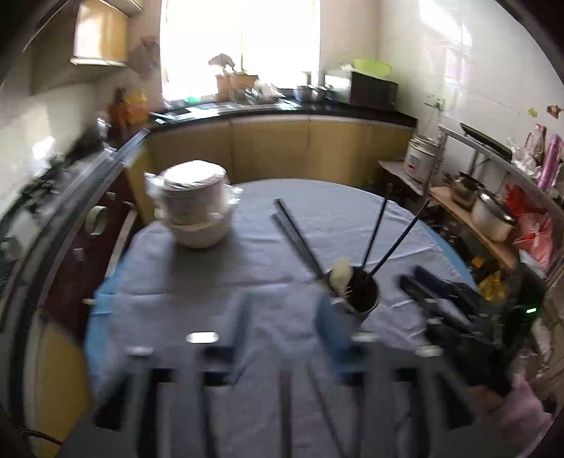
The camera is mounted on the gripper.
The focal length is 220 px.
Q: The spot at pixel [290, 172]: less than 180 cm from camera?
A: yes
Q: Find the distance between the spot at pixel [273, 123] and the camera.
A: roughly 100.5 cm
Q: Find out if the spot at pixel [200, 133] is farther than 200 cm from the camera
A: no
